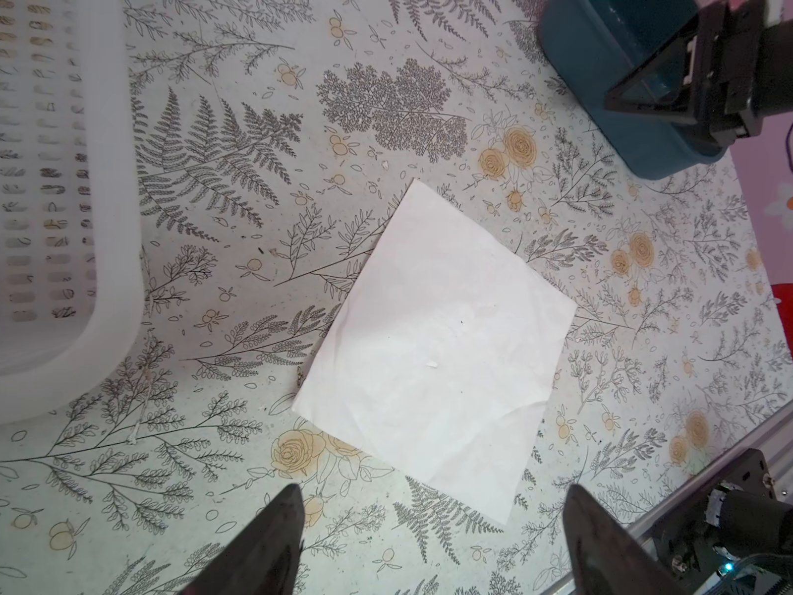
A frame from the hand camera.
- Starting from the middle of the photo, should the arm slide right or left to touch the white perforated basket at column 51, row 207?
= left
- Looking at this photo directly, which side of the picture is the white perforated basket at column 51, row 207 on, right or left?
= left
